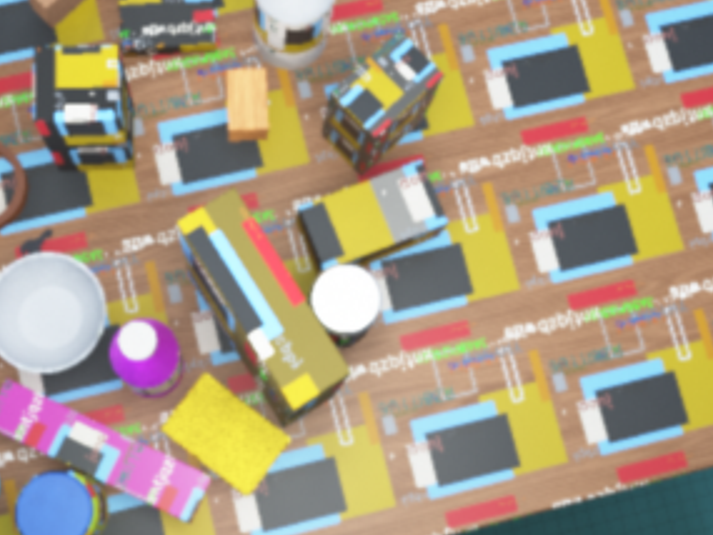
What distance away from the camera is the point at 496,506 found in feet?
4.862

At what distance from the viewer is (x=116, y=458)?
1425mm

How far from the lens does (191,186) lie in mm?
1509

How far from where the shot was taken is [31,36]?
1521 mm

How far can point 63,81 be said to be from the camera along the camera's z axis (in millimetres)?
1314

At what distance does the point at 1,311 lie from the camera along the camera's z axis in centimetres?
145.5

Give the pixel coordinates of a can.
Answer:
(346,303)

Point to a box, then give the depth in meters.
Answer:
(98, 451), 1.425 meters

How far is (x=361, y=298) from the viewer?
1.380m

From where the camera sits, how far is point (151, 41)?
1502mm
